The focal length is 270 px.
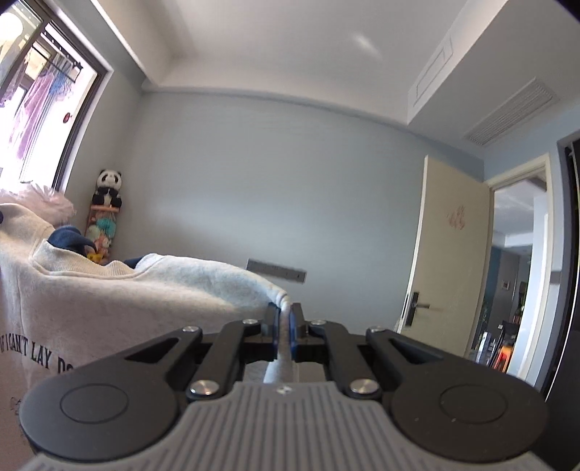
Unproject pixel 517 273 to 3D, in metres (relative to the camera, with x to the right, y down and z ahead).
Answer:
(4.385, 0.566, 3.699)

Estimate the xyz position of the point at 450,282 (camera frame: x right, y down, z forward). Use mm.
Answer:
(1267, 294, 1794)

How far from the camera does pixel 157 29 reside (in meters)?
1.56

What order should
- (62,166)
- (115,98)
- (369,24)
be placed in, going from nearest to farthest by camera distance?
(369,24)
(62,166)
(115,98)

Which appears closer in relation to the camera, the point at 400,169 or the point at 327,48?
the point at 327,48

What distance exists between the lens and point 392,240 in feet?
6.38

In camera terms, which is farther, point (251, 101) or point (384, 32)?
point (251, 101)

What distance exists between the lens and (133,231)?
78.11 inches

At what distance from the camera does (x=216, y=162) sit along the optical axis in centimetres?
204.2

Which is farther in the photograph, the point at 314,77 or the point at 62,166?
the point at 314,77

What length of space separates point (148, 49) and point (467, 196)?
9.622 feet

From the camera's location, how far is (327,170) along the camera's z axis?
2.03 meters

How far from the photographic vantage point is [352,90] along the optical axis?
79.52 inches

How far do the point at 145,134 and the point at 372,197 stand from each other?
2.01 meters

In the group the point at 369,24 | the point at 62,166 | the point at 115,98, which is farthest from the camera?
the point at 115,98

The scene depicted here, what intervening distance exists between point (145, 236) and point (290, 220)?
1.17 meters

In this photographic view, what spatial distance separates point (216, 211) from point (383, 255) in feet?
4.26

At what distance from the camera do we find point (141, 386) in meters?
0.05

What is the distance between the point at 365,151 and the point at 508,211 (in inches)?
118.73

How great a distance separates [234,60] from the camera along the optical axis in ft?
6.56

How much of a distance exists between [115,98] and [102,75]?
10.31 inches

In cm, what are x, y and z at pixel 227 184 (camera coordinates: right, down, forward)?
(-44.5, -45.4, 202.8)

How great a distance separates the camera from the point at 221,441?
0.04m
